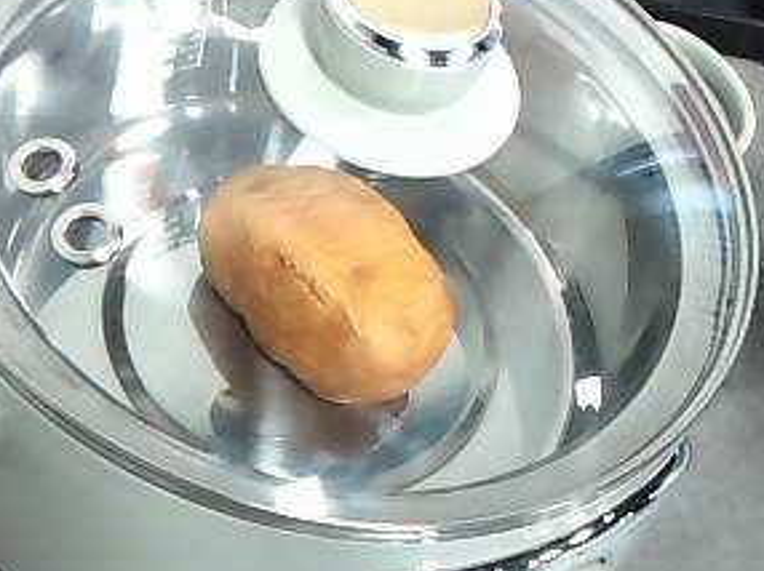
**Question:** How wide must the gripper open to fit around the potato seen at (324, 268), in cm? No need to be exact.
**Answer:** approx. 6 centimeters

